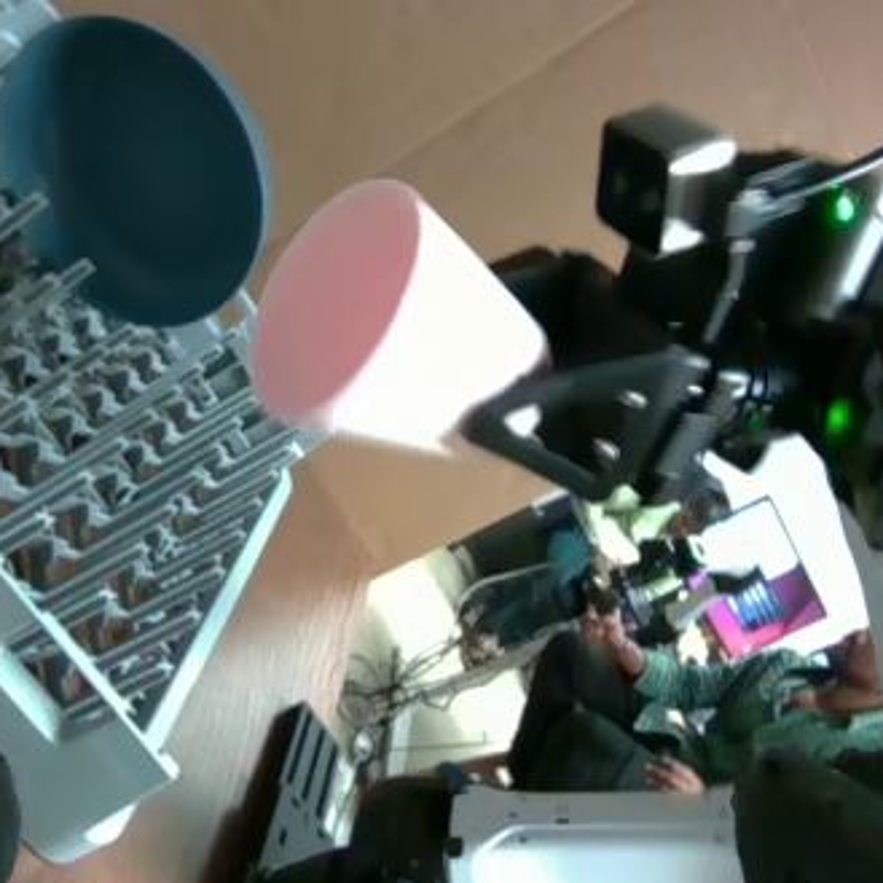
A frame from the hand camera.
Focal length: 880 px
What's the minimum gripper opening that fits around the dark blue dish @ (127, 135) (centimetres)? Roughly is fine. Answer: 20 centimetres wide.
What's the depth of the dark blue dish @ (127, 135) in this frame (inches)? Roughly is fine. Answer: About 23 inches.
